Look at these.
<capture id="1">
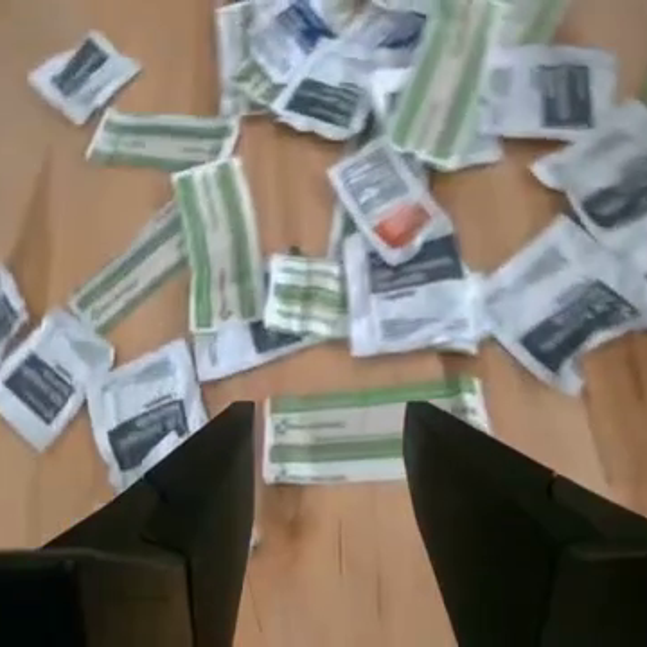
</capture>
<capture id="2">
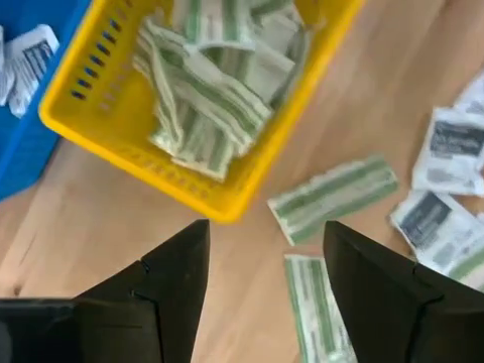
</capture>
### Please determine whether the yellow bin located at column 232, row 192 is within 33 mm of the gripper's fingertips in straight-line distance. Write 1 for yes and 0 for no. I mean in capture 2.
0

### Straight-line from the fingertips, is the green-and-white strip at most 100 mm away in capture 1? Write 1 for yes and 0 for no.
0

